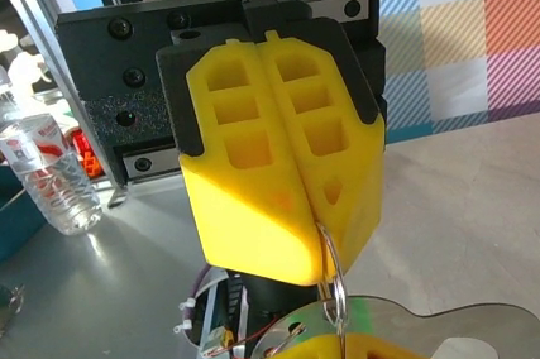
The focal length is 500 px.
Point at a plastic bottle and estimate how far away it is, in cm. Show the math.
Pixel: (25, 132)
Edges: (10, 166), (61, 131)
Size in the image = sqrt((61 - 10)**2 + (166 - 131)**2) = 62 px
True size ~ 7.2 cm
Depth = focal length * true size / size in the image = 500 * 7.2 / 62 = 58.1 cm
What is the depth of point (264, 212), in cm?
10.6
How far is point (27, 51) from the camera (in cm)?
106.3
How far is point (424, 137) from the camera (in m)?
0.70
